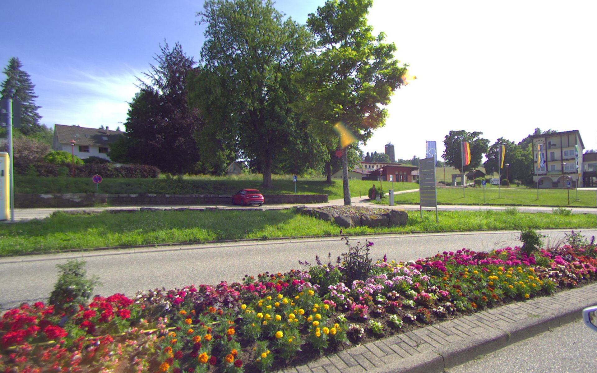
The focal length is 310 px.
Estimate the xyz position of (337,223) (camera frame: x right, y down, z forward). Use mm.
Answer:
(1328, 1217, 11067)

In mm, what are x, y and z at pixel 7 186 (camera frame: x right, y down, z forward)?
(-8365, -63, 8737)

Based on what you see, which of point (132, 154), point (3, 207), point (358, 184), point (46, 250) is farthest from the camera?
point (132, 154)

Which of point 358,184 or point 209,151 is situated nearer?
point 209,151

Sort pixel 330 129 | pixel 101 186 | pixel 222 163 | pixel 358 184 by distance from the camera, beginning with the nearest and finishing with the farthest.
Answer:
1. pixel 330 129
2. pixel 101 186
3. pixel 358 184
4. pixel 222 163

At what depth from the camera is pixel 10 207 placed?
8.36m

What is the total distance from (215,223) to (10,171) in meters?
5.66

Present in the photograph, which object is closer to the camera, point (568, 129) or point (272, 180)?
point (272, 180)

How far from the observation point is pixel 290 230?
32.5 ft

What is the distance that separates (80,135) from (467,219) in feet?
276

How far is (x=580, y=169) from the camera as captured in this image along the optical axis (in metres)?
76.3

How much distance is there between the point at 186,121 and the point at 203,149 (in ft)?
78.4

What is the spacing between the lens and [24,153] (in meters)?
32.5

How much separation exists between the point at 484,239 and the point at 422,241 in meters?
2.31

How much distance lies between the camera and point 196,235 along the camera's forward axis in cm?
837

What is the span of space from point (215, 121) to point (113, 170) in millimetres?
15946

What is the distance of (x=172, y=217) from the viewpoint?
9.94m

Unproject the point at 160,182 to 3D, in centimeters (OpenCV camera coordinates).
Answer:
(-1320, -55, 2891)

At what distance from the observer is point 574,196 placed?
41.2m

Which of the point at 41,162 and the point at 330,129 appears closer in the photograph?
the point at 330,129

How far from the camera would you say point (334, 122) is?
14.2 meters

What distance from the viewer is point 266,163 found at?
34076 mm

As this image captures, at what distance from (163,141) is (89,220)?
4620 centimetres
